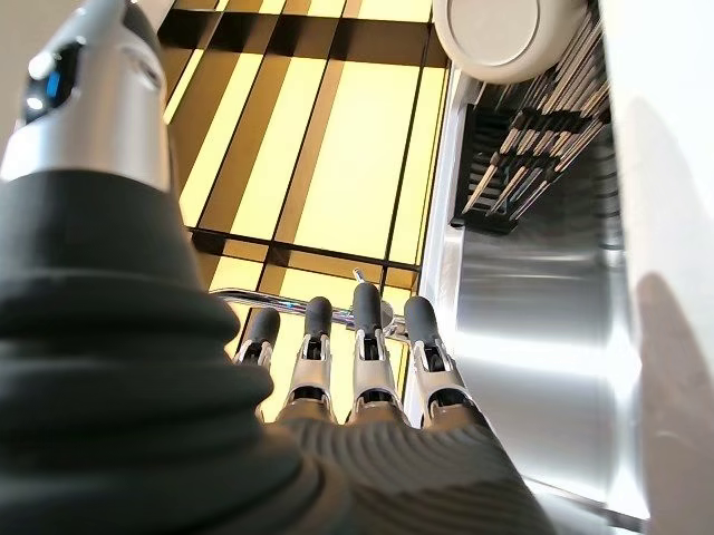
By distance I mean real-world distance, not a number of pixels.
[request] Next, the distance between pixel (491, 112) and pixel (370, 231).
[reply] About 0.279 metres.
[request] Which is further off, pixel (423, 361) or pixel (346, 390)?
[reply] Pixel (346, 390) sits farther back.
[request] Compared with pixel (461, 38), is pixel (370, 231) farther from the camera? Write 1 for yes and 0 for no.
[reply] 1
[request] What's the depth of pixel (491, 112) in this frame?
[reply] 0.547 metres, roughly.
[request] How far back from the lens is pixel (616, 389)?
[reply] It's 0.390 metres away.
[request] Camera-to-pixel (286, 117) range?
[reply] It's about 0.826 metres away.
